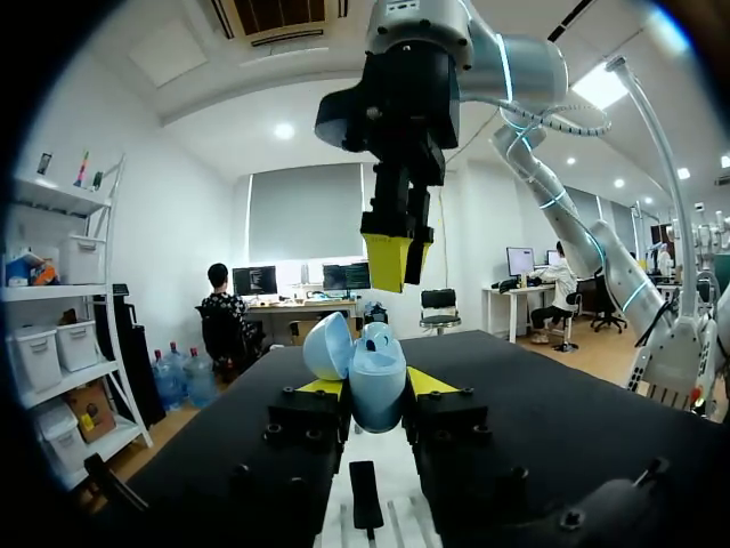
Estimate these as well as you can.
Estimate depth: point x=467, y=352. ~21.3in
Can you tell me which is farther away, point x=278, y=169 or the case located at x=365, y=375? Point x=278, y=169
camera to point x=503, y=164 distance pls ~112.6in
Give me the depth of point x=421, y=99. ~4.6in
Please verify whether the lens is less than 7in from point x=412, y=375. Yep
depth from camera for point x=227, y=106 ~53.2in
